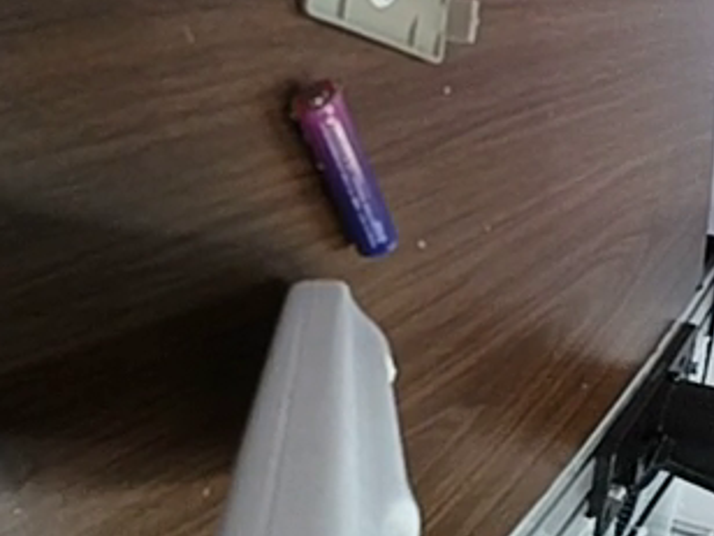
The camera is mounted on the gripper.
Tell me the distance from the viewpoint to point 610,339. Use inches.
15.4
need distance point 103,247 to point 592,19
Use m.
0.233
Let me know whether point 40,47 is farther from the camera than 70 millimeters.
yes
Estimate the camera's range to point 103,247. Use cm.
12.6
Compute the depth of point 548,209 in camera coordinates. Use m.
0.283
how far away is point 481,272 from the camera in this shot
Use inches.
9.7
